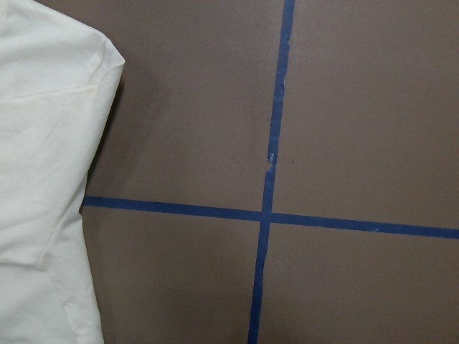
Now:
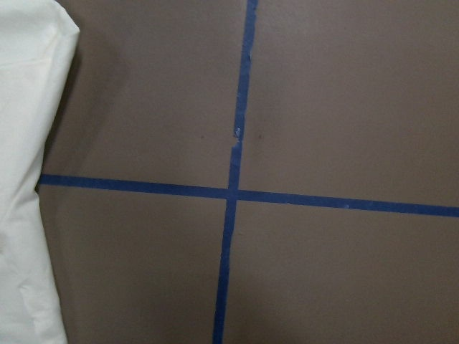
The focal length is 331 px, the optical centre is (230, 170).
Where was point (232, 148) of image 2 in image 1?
[266, 172]
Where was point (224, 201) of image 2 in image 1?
[258, 223]
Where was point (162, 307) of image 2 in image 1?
[197, 325]
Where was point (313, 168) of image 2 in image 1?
[344, 191]
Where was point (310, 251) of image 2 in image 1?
[341, 272]
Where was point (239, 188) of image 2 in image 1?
[272, 211]
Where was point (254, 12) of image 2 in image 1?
[288, 43]
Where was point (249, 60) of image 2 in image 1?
[283, 88]
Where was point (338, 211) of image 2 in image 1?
[368, 234]
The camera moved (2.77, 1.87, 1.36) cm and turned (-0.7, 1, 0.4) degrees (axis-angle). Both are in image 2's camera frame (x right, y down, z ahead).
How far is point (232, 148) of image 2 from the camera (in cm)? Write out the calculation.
Same point in image 1: (266, 172)
Lens distortion: small
Corrected for the turn = (266, 172) rotated by (0.7, -1, -0.4) degrees = (260, 168)
Disparity in x = 260 − 232 = 28 px
Pixels from centre = 260 − 230 = 30 px
Depth = (focal length × move right − pixels from centre × move ahead) ÷ disparity = (331 × 2.77 − 30 × 1.36) ÷ 28 = (916.87 − 40.8) ÷ 28 = 876.07 ÷ 28 = 31.3 cm
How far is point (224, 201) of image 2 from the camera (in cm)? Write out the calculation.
Same point in image 1: (258, 223)
Lens distortion: small
Corrected for the turn = (258, 223) rotated by (0.7, -1, -0.4) degrees = (252, 219)
Disparity in x = 252 − 224 = 28 px
Pixels from centre = 252 − 230 = 22 px
Depth = (focal length × move right − pixels from centre × move ahead) ÷ disparity = (331 × 2.77 − 22 × 1.36) ÷ 28 = (916.87 − 29.92) ÷ 28 = 886.95 ÷ 28 = 31.7 cm
